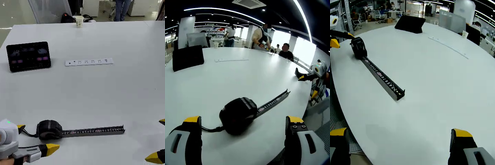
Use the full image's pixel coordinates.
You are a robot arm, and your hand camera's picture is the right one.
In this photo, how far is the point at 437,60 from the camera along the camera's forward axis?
1.134ft

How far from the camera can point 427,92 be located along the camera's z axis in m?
0.238

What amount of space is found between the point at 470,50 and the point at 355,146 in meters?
0.729

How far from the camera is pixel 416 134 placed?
16.6 cm

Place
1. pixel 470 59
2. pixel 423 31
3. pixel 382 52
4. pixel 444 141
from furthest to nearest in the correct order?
1. pixel 423 31
2. pixel 470 59
3. pixel 382 52
4. pixel 444 141

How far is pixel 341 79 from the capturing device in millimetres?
226

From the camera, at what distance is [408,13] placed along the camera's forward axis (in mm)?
4136

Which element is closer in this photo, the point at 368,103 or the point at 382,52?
the point at 368,103

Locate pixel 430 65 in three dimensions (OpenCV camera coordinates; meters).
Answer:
(0.064, -0.060, 0.315)

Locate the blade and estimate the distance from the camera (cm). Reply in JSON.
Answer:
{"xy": [382, 77], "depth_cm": 24.7}

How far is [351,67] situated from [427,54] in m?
0.304

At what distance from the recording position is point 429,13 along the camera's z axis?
14.328 feet

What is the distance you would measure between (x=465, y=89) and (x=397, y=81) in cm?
22.7

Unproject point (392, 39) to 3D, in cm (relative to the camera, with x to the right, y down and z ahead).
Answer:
(-10.2, -22.9, 42.7)

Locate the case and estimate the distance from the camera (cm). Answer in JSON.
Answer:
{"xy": [358, 47], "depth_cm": 29.3}

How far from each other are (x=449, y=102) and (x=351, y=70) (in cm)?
32.9

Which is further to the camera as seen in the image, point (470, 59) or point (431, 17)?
point (431, 17)

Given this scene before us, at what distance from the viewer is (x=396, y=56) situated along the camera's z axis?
1.075ft

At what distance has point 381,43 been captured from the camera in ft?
1.285
